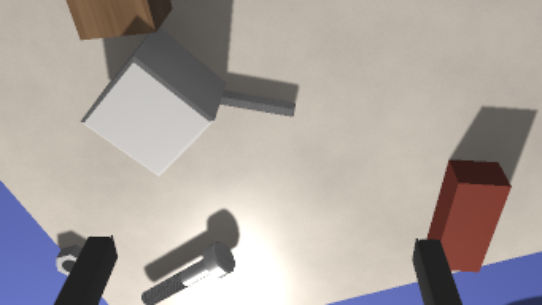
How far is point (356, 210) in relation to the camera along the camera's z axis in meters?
0.27

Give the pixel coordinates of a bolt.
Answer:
(212, 262)

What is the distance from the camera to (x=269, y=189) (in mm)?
269

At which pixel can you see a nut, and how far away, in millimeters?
(67, 258), 291 millimeters

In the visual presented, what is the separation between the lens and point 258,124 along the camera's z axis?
0.25 m

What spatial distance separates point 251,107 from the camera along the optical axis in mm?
237

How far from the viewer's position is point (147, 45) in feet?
0.68

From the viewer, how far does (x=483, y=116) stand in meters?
0.24

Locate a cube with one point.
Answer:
[156, 102]

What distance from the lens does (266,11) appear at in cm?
22.1

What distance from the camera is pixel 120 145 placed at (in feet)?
0.70
